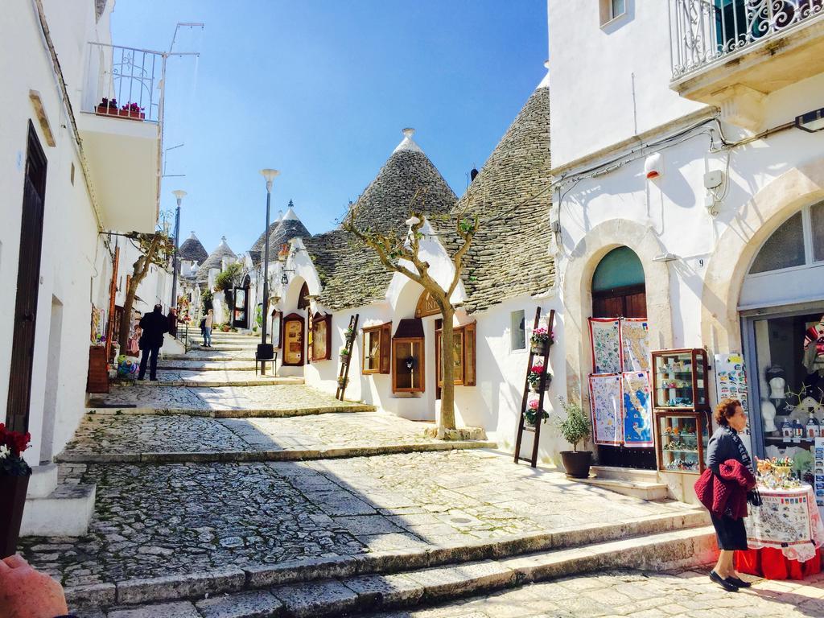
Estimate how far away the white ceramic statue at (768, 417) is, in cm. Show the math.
Opposite edges: (767, 399), (771, 432)
Actual span ~ 33.1 cm
Span in the image = sqrt((771 - 767)**2 + (432 - 399)**2) = 33 px
Focal length ~ 650 px
Distance = focal length * actual span / span in the image = 650 * 33.1 / 33 = 652.0 cm
